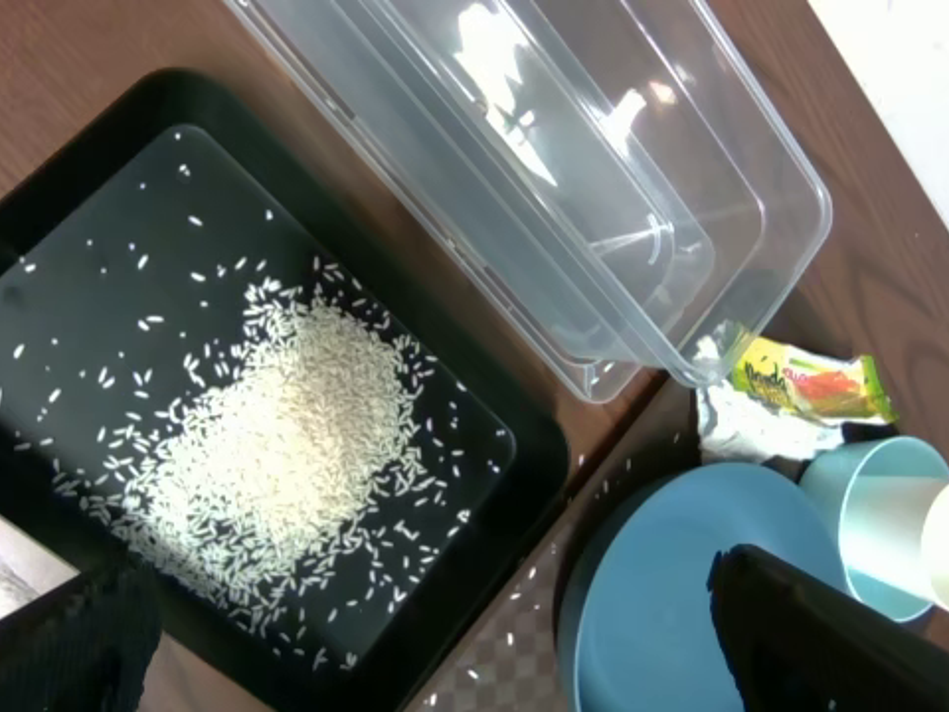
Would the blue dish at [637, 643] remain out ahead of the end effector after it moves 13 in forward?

no

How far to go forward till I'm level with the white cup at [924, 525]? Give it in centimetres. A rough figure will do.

About 21 cm along the axis.

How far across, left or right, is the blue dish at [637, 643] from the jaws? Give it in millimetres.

It comes to 128 mm right.

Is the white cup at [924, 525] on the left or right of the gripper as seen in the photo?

Right, no doubt.

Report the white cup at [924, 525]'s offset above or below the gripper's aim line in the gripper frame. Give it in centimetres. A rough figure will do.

Move 17 cm down.

